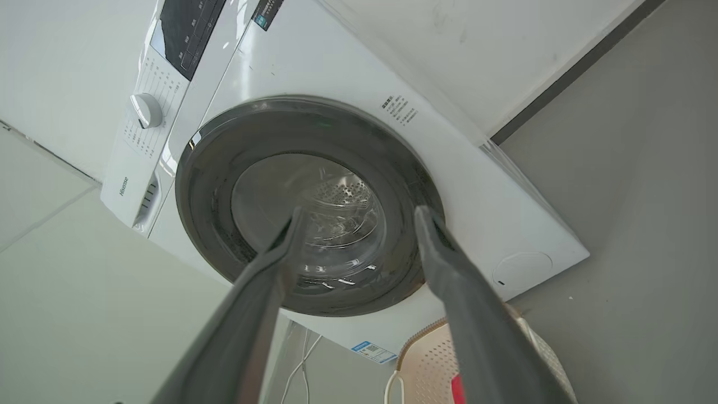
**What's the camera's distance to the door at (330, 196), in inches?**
Depth: 22.2 inches.

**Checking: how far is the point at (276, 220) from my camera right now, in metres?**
0.590 metres or so.

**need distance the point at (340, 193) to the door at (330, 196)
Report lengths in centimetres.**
2.2 centimetres

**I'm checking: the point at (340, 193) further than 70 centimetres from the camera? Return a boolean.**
false

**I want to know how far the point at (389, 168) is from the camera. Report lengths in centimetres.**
About 41.5 centimetres from the camera.

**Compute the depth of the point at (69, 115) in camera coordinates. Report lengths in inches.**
The depth is 42.7 inches.

